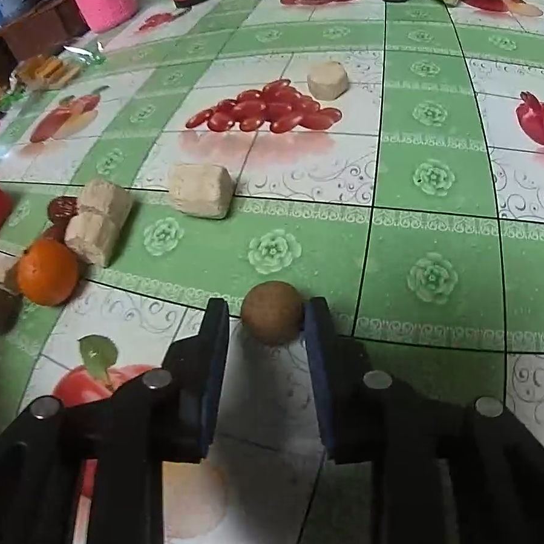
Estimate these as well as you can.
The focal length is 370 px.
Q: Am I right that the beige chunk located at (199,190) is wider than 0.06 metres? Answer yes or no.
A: No
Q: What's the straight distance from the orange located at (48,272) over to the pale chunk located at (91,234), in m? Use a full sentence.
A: Measured point to point, the orange located at (48,272) and the pale chunk located at (91,234) are 0.028 metres apart.
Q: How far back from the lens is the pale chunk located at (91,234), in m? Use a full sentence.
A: The pale chunk located at (91,234) sits 0.163 metres from the camera.
